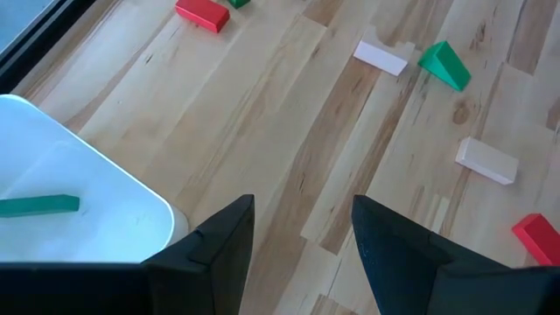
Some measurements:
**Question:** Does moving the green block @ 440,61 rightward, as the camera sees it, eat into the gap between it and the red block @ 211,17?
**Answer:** no

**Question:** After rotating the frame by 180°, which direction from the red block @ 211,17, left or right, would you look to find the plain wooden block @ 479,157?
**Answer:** left

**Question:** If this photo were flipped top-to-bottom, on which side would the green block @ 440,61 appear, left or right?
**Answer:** right

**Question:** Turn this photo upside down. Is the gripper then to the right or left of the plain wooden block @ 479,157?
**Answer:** right

